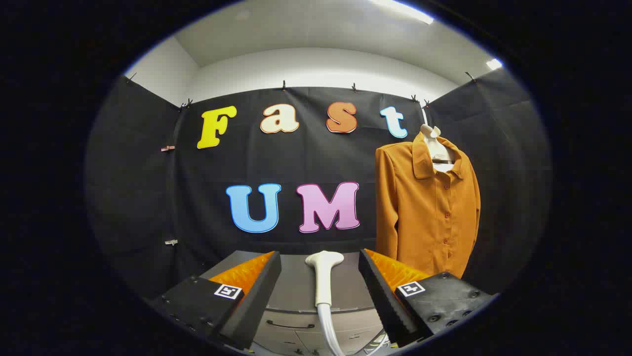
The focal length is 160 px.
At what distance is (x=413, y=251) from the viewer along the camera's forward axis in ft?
1.166

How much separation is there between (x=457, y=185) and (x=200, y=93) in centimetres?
174.6

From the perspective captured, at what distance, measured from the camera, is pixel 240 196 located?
83.3 centimetres

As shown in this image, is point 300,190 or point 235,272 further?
point 300,190

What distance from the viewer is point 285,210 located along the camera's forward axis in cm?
87.0

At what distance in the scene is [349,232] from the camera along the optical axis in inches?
35.61

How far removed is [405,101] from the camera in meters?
1.063

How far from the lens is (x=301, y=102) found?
0.929 metres

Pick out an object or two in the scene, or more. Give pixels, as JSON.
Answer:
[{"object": "pale hose", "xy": [330, 331]}, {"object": "pale hanger", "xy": [437, 146]}]

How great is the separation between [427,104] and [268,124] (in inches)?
54.27

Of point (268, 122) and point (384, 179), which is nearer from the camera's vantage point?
point (384, 179)

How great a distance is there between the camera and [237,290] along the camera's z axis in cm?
6.3

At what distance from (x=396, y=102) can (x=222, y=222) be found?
159.4 cm

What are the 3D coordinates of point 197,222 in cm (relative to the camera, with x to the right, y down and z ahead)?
(-76.4, 27.4, 77.8)

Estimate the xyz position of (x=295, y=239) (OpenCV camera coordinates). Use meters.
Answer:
(-0.138, 0.355, 0.866)

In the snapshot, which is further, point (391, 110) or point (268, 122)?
point (391, 110)

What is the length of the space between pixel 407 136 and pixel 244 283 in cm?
127.5

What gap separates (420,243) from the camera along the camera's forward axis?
36.0cm
